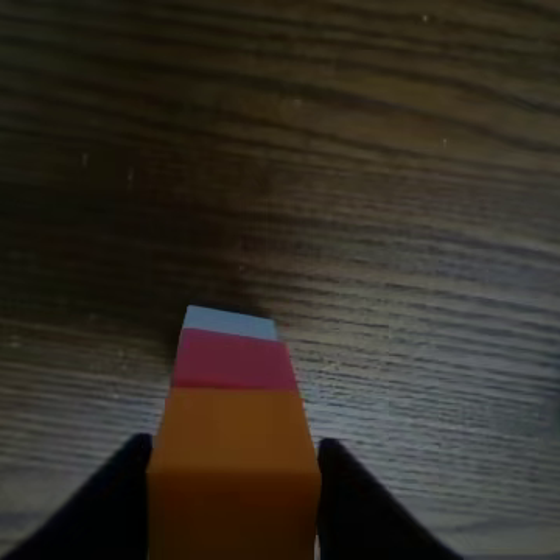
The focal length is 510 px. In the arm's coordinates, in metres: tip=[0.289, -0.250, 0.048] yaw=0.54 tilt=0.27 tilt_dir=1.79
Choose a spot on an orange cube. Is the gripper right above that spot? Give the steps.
Orange cube: at (232, 490)
Where the gripper would land: (229, 467)
Offset right in the image: about 0.001 m
Offset up in the image: about 0.007 m (measured in the arm's xy plane; from this camera angle, the point appears below the landing spot)
Image right, in the arm's axes = (cos(yaw), sin(yaw)) = (cos(0.54), sin(0.54)) = (0.858, 0.514)
Image up, in the arm's axes = (-sin(yaw), cos(yaw)) = (-0.514, 0.858)
Move = offset right * image right + offset up * image up = 0.001 * (0.858, 0.514) + 0.007 * (-0.514, 0.858) = (-0.003, 0.007) m
Target = tip + move = (0.289, -0.250) + (-0.003, 0.007) = (0.286, -0.243) m
Distance to move = sqrt((-0.003)^2 + 0.007^2) = 0.008 m
Lined up (within 0.02 m)? 0.008 < 0.02, so yes
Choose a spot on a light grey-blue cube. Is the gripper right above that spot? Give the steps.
Light grey-blue cube: at (231, 324)
Where the gripper would land: (229, 467)
Offset right in the image: about 0.002 m
Offset up in the image: about 0.014 m
Image right, in the arm's axes = (cos(yaw), sin(yaw)) = (cos(0.54), sin(0.54)) = (0.858, 0.514)
Image up, in the arm's axes = (-sin(yaw), cos(yaw)) = (-0.514, 0.858)
Move = offset right * image right + offset up * image up = 0.002 * (0.858, 0.514) + 0.014 * (-0.514, 0.858) = (-0.005, 0.013) m
Target = tip + move = (0.289, -0.250) + (-0.005, 0.013) = (0.284, -0.237) m
Distance to move = sqrt((-0.005)^2 + 0.013^2) = 0.014 m
Lined up (within 0.02 m)? 0.014 < 0.02, so yes
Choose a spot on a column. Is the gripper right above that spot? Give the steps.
Column: at (235, 451)
Where the gripper would land: (229, 467)
Offset right in the image: about 0.001 m
Offset up in the image: about 0.011 m
Image right, in the arm's axes = (cos(yaw), sin(yaw)) = (cos(0.54), sin(0.54)) = (0.858, 0.514)
Image up, in the arm's axes = (-sin(yaw), cos(yaw)) = (-0.514, 0.858)
Move = offset right * image right + offset up * image up = 0.001 * (0.858, 0.514) + 0.011 * (-0.514, 0.858) = (-0.005, 0.010) m
Target = tip + move = (0.289, -0.250) + (-0.005, 0.010) = (0.284, -0.240) m
Distance to move = sqrt((-0.005)^2 + 0.010^2) = 0.011 m
Lined up (within 0.02 m)? 0.011 < 0.02, so yes
